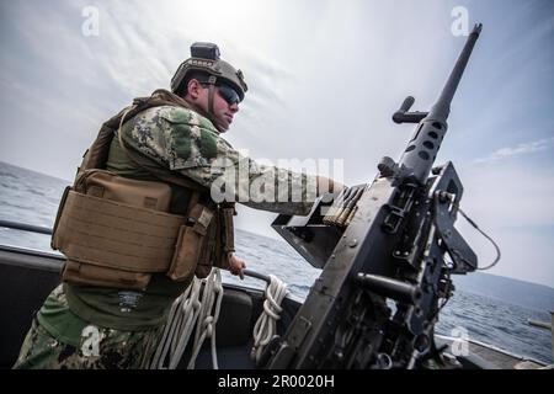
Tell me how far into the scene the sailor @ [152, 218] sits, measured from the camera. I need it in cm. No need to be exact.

~107 cm.

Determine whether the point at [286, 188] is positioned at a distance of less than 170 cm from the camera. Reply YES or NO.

YES.

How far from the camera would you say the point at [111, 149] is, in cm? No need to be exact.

~119 cm.

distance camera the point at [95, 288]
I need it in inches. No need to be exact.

~41 in.

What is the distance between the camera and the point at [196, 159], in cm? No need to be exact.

~103 cm.

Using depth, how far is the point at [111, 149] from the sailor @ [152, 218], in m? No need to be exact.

~0.34 m.

